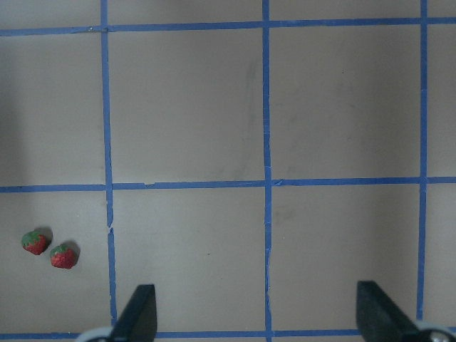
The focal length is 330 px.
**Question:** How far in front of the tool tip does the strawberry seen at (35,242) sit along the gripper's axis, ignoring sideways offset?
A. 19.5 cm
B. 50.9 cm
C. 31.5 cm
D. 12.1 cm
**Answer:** C. 31.5 cm

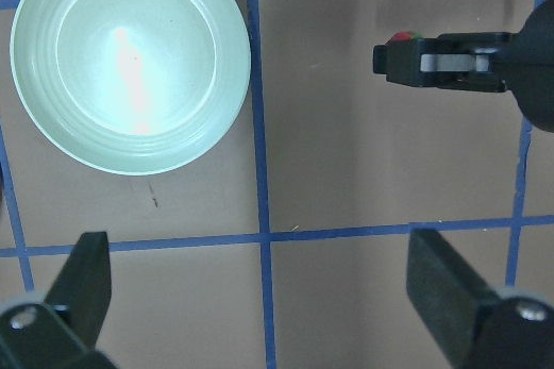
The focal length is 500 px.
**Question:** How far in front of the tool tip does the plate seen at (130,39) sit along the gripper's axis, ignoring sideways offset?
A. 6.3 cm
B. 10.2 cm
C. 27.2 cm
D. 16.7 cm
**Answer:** C. 27.2 cm

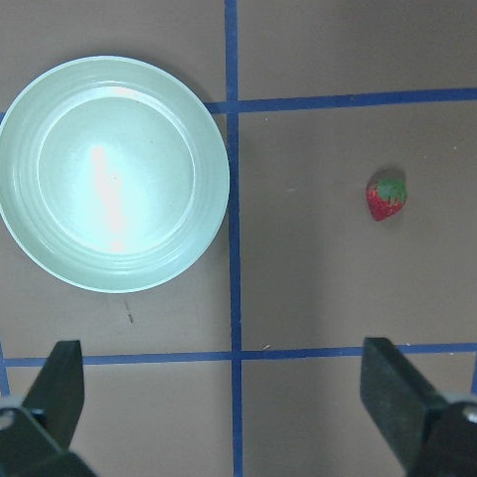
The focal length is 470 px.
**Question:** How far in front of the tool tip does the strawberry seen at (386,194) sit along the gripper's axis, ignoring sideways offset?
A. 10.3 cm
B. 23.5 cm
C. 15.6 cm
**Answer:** B. 23.5 cm

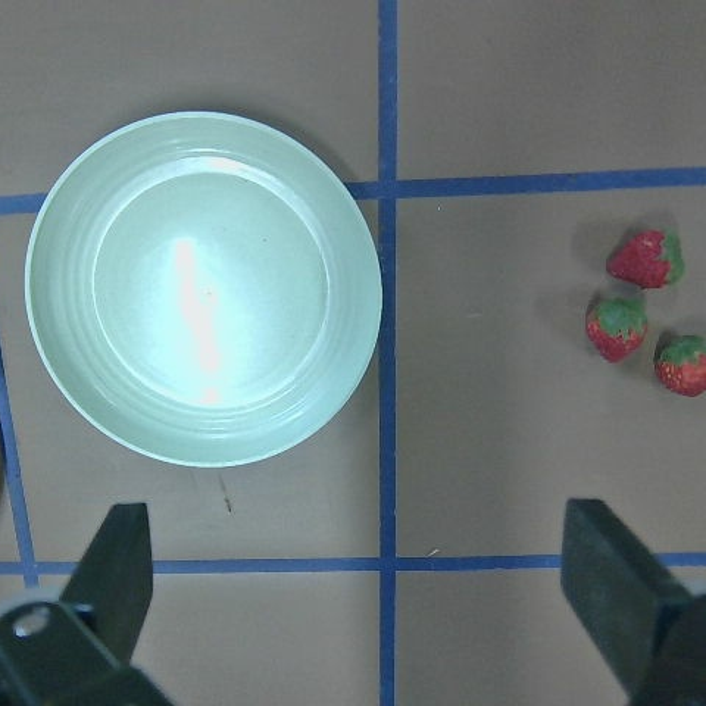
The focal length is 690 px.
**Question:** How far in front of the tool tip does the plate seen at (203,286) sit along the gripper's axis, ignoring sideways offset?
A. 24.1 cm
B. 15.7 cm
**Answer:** A. 24.1 cm

